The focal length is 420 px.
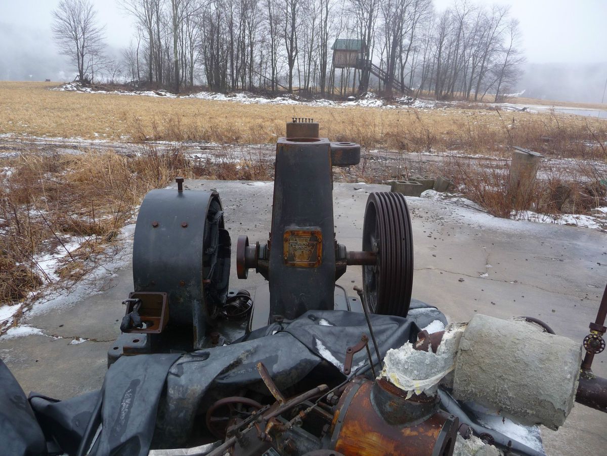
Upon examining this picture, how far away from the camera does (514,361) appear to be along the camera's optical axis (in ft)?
4.30

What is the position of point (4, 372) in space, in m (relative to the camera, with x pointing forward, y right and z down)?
(1.80, -1.27, 0.61)

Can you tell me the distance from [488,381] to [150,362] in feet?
4.65

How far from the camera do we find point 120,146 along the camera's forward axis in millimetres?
11812

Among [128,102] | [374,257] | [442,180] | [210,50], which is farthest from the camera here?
[210,50]

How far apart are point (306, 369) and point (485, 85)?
6235 cm

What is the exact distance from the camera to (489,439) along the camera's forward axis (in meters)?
1.72

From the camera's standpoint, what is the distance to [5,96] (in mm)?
27312

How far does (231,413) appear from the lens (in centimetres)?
181

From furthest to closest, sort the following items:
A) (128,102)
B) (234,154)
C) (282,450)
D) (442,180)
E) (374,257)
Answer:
1. (128,102)
2. (234,154)
3. (442,180)
4. (374,257)
5. (282,450)

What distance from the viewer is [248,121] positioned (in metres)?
19.0

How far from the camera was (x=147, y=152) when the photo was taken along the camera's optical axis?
9078 mm

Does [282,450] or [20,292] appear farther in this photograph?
[20,292]

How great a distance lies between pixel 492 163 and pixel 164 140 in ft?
32.0

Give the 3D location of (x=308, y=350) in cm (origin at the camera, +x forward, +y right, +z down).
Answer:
(200, 3, 58)

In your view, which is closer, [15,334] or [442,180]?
[15,334]

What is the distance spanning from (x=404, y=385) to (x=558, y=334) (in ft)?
7.84

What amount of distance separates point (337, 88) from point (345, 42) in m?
4.94

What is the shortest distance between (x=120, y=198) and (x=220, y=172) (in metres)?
2.56

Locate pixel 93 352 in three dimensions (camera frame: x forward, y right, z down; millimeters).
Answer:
(2723, -1351, 798)

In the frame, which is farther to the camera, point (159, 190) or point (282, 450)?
point (159, 190)

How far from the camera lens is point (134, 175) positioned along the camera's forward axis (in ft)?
23.6

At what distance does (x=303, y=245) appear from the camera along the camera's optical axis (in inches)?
96.7
